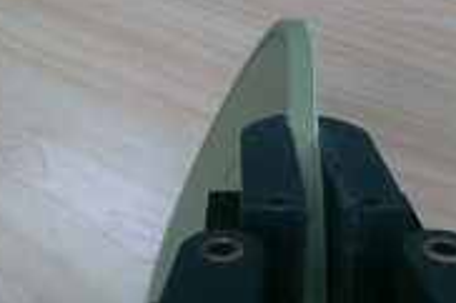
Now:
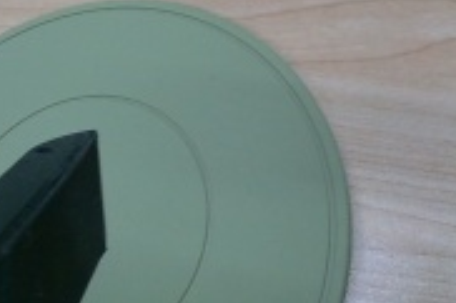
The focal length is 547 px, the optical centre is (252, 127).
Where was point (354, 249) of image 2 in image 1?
out of view
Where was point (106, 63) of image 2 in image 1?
out of view
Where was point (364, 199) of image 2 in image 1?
out of view
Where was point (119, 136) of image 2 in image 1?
out of view
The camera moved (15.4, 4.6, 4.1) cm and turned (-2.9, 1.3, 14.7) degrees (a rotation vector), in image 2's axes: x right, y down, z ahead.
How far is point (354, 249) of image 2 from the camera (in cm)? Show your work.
Match in image 1: out of view, so can't triangulate
Depth by eye ≈ 15.1 cm
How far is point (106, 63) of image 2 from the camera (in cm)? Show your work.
Match in image 1: out of view, so can't triangulate
Depth by eye ≈ 18.6 cm
